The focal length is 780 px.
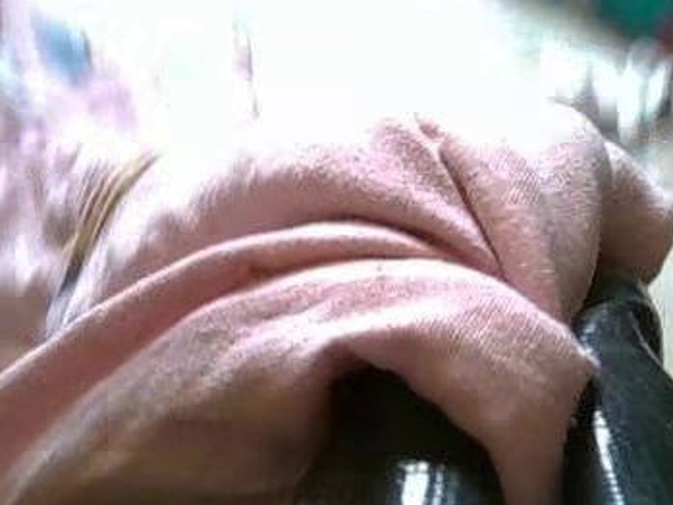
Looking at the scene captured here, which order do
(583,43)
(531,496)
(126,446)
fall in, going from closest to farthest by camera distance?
(531,496) < (126,446) < (583,43)

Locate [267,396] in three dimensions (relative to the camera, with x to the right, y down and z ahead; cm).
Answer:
(-0.6, 1.2, 6.5)

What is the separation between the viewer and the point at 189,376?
6.9cm

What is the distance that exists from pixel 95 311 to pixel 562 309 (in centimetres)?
5.1

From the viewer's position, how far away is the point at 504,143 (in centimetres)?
7.7

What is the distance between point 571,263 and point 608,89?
803 mm

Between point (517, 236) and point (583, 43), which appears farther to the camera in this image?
point (583, 43)

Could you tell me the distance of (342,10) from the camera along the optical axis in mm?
854

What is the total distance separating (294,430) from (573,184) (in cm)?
3.7

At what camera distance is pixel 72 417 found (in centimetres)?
8.8

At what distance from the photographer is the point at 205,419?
0.224ft

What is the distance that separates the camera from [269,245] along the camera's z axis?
0.07 metres

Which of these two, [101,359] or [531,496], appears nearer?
[531,496]

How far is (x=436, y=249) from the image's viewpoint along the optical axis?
0.235 feet

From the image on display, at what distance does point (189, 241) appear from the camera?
0.276 ft

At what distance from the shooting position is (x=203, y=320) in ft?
0.23

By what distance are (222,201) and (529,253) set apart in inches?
1.26

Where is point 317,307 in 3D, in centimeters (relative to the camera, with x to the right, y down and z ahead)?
(-0.2, 0.5, 6.6)

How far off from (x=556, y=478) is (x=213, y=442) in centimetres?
3.2

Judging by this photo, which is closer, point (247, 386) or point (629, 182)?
point (247, 386)

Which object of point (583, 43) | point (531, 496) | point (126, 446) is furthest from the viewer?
point (583, 43)

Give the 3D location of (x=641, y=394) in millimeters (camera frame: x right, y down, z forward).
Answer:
(25, 11, 60)
